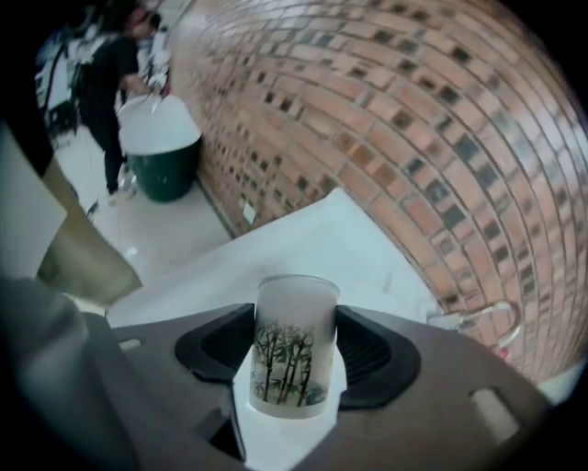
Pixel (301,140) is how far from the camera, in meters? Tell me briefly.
Looks like 0.388 m.
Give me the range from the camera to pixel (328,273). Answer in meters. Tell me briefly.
Roughly 0.260 m from the viewpoint.
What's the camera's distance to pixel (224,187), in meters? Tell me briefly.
Maybe 0.852 m.
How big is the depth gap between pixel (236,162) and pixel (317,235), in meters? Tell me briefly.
Pixel (236,162) is farther by 0.365 m.
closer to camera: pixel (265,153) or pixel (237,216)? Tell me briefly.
Pixel (265,153) is closer to the camera.
